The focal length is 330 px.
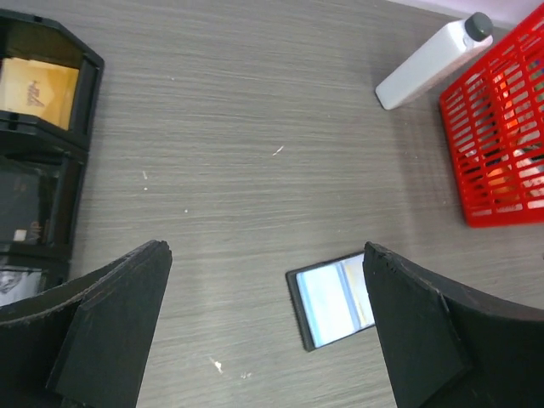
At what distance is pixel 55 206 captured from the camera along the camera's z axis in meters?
0.333

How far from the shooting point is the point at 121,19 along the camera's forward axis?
0.451m

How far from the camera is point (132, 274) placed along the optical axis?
0.353 feet

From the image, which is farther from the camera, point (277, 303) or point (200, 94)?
point (200, 94)

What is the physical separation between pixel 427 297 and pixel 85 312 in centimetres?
8.7

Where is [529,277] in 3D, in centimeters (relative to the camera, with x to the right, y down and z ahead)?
(46.9, 13.1, 60.2)

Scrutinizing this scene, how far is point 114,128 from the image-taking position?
41.2 centimetres

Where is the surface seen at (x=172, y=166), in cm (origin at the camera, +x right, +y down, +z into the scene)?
(-12.8, -5.1, 42.6)

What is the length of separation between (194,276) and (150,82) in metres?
0.262

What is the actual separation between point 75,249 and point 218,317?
0.589 ft

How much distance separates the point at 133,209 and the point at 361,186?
331mm

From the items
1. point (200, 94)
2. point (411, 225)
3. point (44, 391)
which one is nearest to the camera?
point (44, 391)

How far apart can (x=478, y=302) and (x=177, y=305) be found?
1.185ft

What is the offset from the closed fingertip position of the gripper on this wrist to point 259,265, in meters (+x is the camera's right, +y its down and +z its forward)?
(-0.014, 0.059, 0.285)

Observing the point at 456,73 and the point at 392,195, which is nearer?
the point at 392,195

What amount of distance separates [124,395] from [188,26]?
50.3 cm

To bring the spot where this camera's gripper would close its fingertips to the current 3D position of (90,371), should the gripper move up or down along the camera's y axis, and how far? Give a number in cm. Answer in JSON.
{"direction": "down", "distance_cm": 2.4}

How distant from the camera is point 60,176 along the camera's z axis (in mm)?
341

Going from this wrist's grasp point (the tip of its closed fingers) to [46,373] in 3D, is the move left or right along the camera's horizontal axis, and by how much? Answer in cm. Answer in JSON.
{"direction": "left", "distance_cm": 4.3}

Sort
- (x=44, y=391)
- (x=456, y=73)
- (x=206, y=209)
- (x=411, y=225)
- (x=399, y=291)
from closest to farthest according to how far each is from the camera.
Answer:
(x=44, y=391)
(x=399, y=291)
(x=206, y=209)
(x=411, y=225)
(x=456, y=73)

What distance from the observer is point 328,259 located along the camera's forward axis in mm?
470

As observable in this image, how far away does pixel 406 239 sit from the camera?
52.6 centimetres

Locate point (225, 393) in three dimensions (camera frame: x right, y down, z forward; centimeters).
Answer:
(-5.5, 21.7, 38.4)

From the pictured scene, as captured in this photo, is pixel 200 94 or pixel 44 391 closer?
pixel 44 391

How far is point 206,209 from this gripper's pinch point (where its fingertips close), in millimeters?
291

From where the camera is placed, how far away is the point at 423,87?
519 millimetres

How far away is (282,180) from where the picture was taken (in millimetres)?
475
